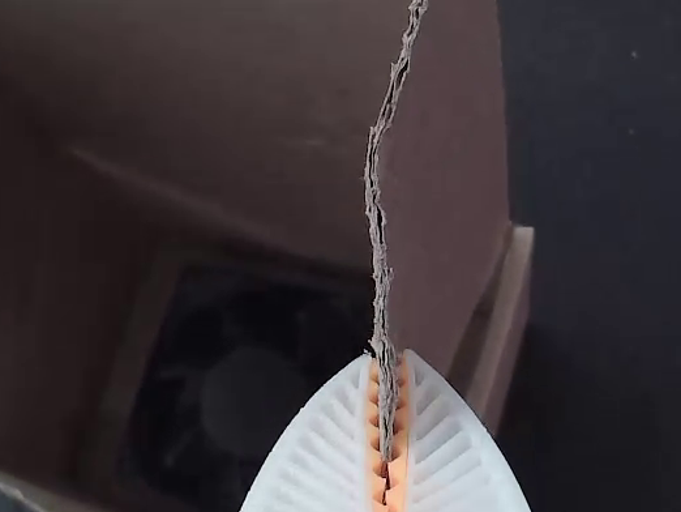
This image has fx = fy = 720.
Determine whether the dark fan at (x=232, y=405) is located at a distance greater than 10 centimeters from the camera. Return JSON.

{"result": true}

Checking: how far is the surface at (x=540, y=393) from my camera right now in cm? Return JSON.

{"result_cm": 26}

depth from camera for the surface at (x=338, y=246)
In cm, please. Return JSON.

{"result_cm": 26}

